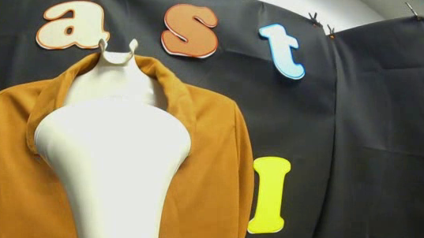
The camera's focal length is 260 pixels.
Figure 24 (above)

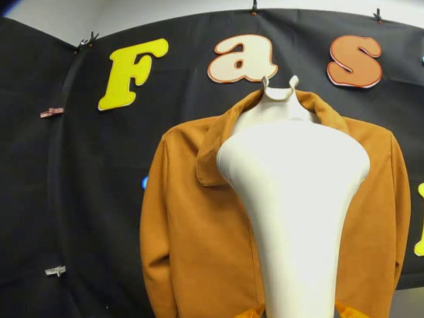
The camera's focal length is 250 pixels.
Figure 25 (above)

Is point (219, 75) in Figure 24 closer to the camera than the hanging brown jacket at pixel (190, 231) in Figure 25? no
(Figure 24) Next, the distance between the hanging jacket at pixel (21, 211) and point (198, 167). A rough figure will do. 26 cm
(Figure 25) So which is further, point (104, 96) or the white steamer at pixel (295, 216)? point (104, 96)
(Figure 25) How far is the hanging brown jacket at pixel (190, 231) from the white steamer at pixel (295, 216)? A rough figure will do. 29 cm
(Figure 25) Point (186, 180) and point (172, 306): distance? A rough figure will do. 24 cm
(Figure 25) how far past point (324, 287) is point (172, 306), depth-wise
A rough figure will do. 27 cm
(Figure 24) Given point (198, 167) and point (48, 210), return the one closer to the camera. point (48, 210)
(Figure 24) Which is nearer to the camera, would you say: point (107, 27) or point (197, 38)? point (107, 27)
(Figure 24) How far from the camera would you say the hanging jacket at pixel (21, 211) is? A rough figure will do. 25 cm
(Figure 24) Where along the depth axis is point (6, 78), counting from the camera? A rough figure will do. 60 cm
